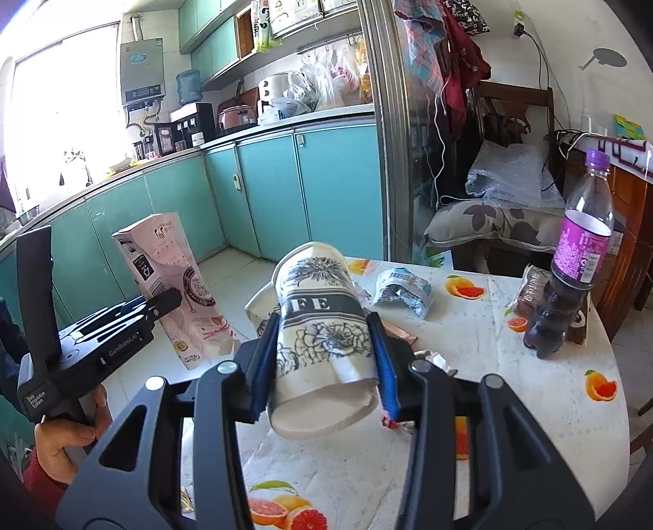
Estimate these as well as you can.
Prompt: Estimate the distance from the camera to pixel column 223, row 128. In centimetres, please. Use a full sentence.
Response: The distance from the camera to pixel column 223, row 128 comes out to 139.7 cm.

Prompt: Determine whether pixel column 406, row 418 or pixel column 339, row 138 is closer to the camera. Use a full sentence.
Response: In this photo, of pixel column 406, row 418 and pixel column 339, row 138, the one closer to the camera is pixel column 406, row 418.

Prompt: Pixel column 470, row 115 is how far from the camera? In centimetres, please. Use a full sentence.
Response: The distance between the lens and pixel column 470, row 115 is 80.4 cm.

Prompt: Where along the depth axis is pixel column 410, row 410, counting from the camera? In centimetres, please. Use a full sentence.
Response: Pixel column 410, row 410 appears at a camera distance of 6.2 cm.

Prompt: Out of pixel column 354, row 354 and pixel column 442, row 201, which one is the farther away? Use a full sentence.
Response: In terms of distance to the camera, between pixel column 354, row 354 and pixel column 442, row 201 the larger belongs to pixel column 442, row 201.

